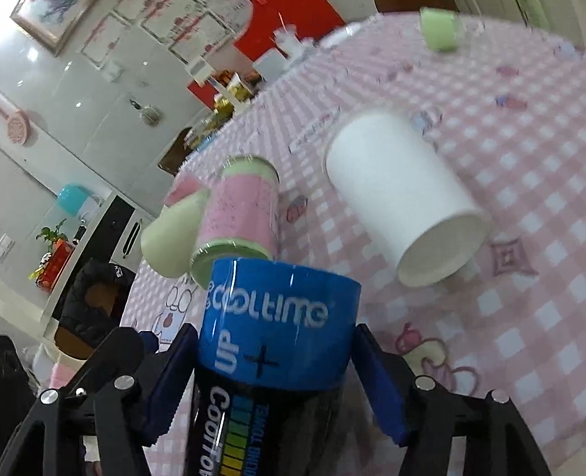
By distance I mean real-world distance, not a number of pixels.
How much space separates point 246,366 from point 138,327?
0.363 meters

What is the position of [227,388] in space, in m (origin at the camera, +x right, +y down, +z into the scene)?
(-0.022, 0.051, 0.084)

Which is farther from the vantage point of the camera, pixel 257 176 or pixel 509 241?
pixel 257 176

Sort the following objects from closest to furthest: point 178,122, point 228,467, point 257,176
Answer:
point 228,467 < point 257,176 < point 178,122

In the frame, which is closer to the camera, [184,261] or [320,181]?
[320,181]

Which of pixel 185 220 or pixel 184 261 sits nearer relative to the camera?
pixel 185 220

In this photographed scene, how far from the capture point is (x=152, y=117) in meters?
1.189

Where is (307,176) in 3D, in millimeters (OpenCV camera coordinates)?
(16, -66, 293)

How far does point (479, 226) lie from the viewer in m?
0.111

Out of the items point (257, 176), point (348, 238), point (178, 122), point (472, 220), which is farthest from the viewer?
point (178, 122)

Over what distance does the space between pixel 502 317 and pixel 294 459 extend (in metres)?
0.111

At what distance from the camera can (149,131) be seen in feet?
4.044

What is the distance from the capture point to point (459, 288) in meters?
0.126

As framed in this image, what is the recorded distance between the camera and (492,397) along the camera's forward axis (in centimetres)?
6.4

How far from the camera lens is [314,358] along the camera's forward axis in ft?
0.294

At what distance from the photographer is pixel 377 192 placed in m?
0.126

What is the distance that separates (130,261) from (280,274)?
1430 mm

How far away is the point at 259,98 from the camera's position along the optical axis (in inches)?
29.17

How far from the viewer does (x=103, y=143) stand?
47.79 inches

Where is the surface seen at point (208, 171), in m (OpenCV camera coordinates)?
(-0.184, -0.149, 0.587)

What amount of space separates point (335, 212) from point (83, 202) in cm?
162.8

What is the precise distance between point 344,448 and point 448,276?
0.105 m

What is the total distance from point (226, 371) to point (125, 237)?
58.99 inches
